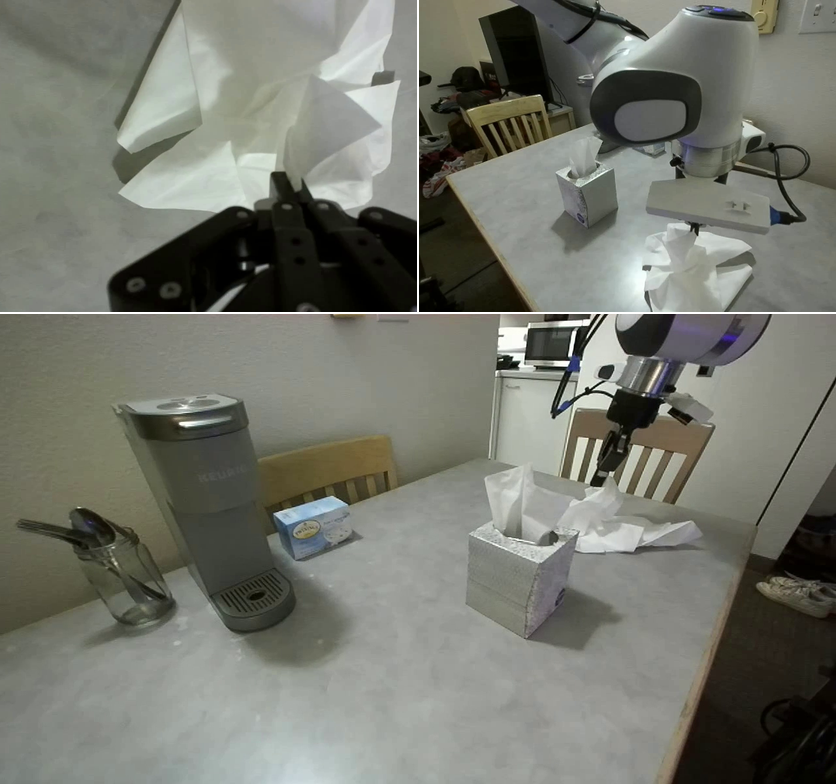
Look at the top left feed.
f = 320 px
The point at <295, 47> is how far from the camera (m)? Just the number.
0.209
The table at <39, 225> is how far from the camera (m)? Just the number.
0.335
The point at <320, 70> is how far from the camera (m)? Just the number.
0.207
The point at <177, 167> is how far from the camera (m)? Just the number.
0.255
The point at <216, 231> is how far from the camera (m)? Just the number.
0.108
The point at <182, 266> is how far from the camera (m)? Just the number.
0.093
